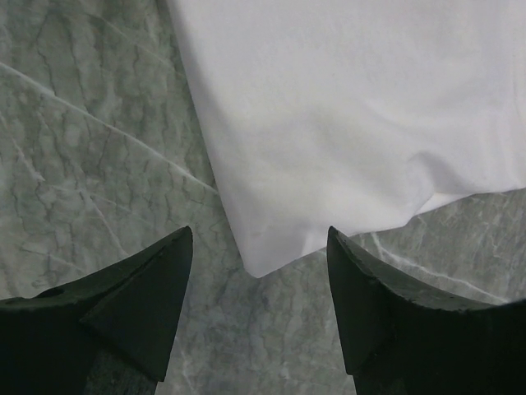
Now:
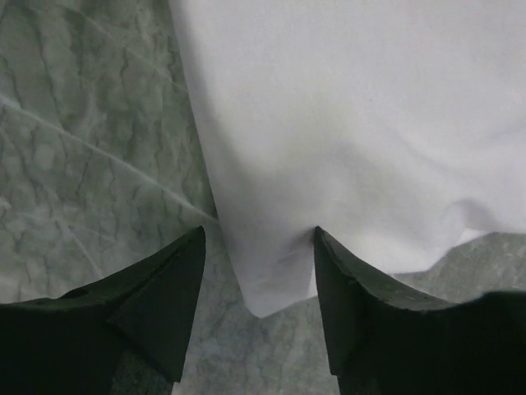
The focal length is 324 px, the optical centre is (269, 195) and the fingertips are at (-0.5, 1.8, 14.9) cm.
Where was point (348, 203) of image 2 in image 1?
[326, 165]
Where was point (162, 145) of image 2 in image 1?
[167, 124]
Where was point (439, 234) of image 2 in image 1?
[407, 190]
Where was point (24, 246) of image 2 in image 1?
[53, 215]
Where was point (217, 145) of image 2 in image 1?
[213, 121]
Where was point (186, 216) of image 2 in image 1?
[189, 186]
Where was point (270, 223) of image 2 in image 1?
[262, 189]
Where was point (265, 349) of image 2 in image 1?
[266, 318]
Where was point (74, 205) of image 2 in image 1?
[95, 177]
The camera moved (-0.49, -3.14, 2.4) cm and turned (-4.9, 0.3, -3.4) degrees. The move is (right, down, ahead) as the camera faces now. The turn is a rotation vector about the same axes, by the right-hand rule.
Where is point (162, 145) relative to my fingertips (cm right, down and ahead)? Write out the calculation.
Same point in image 1: (167, 124)
Lens distortion: small
Corrected for the turn = (167, 124) rotated by (4.9, -0.3, 3.4) degrees = (168, 88)
Parallax in y = 88 - 145 = -57 px
Pixels from centre = 88 - 195 = -107 px
Depth = (focal length * move down - pixels from centre * move ahead) / parallax = (324 * (-3.14) - (-107) * 2.4) / (-57) = (-1017.36 - (-256.8)) / (-57) = -760.56 / (-57) = 13.3 cm
Right of the camera = (x - centre x) * depth / focal length = (162 - 269) * 13.3 / 324 = -4.4 cm
Down from the camera = (y - centre y) * depth / focal length = (145 - 195) * 13.3 / 324 = -2.1 cm
From the fingertips = (right, down, depth) - fingertips = (-4.4, -2.1, 13.3) - (-0.5, 1.8, 14.9) = (-3.9, -3.9, -1.6) cm
Is that point where the fingertips would close? no
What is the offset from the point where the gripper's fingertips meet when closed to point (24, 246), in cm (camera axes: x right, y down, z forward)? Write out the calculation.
Same point in image 1: (53, 215)
Lens distortion: small
Corrected for the turn = (53, 215) rotated by (4.9, -0.3, 3.4) degrees = (51, 174)
Parallax in y = 174 - 246 = -72 px
Pixels from centre = 174 - 195 = -21 px
Depth = (focal length * move down - pixels from centre * move ahead) / parallax = (324 * (-3.14) - (-21) * 2.4) / (-72) = (-1017.36 - (-50.4)) / (-72) = -966.96 / (-72) = 13.4 cm
Right of the camera ≈ -10.3 cm
Down from the camera ≈ 2.1 cm
From the fingertips = (right, down, depth) - fingertips = (-10.3, 2.1, 13.4) - (-0.5, 1.8, 14.9) = (-9.8, 0.3, -1.5) cm
Is that point where the fingertips would close? no
